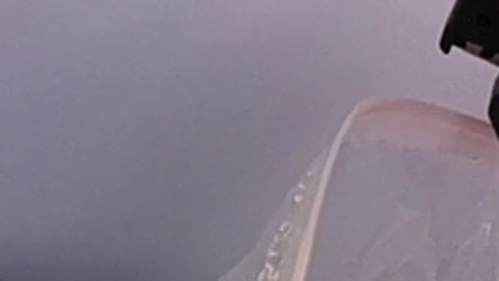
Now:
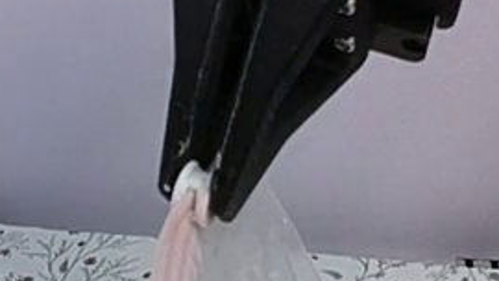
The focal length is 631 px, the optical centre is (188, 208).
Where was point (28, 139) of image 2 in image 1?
[4, 188]
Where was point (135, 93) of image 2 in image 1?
[127, 156]
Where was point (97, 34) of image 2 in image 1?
[97, 88]
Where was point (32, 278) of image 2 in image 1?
out of view
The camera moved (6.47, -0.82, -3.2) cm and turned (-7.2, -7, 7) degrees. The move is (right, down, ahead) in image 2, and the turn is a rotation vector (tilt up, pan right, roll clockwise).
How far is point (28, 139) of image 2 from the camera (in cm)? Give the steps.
Same point in image 1: (4, 188)
Lens distortion: too large to triangulate
Depth ≈ 77.3 cm
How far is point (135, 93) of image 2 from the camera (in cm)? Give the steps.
Same point in image 1: (127, 156)
Lens distortion: small
With the camera's turn undone = (127, 156) rotated by (7.2, 7, -7) degrees = (193, 79)
Parallax in x = 193 - 135 = 58 px
Pixels from centre = 193 - 188 = 5 px
Depth = (focal length × move right - pixels from centre × move ahead) / parallax = (631 × 6.47 - 5 × (-3.2)) / 58 = (4082.57 - (-16)) / 58 = 4098.57 / 58 = 70.7 cm
